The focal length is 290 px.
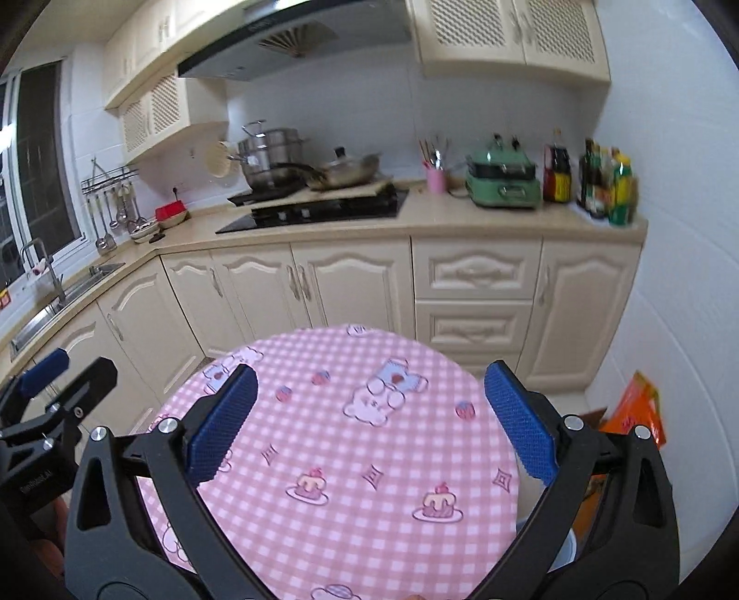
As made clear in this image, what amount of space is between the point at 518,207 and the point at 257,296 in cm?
103.6

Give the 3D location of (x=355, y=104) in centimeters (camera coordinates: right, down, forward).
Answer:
(-7.5, -84.1, 112.6)

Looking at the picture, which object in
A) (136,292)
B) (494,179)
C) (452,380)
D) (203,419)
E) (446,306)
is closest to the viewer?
(203,419)

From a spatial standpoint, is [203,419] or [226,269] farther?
[226,269]

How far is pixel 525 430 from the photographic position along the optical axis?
76 millimetres

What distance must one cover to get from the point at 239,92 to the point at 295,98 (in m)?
0.374

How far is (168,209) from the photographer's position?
1.449 metres

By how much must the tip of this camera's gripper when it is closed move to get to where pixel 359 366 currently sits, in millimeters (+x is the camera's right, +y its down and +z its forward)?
(-22, 98, 326)

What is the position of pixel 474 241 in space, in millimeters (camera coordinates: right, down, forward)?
(297, -127, 783)

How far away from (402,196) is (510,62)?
0.713 metres

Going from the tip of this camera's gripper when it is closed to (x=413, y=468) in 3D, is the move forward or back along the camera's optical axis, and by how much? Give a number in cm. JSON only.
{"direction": "forward", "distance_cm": 15.7}

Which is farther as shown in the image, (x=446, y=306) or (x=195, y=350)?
(x=195, y=350)

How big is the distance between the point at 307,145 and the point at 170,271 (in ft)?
3.059

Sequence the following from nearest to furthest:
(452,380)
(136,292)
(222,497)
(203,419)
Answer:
(203,419)
(222,497)
(452,380)
(136,292)

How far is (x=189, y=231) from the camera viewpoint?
125.7cm

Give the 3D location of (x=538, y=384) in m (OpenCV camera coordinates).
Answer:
(0.705, 0.422, 1.005)

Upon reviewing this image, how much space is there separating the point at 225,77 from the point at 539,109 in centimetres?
150.3

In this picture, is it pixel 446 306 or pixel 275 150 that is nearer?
pixel 446 306

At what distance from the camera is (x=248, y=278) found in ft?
3.440

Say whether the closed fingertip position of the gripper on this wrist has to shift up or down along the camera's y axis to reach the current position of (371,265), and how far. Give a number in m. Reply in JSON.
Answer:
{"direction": "up", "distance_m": 0.100}

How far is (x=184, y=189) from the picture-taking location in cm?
153.9

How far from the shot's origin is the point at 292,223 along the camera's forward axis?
97.2 centimetres

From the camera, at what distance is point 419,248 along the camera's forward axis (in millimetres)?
834

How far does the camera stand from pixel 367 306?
0.982 meters

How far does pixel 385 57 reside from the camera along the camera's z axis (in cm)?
98.4

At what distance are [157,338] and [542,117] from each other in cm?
211.9

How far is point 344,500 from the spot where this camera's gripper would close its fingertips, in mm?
249
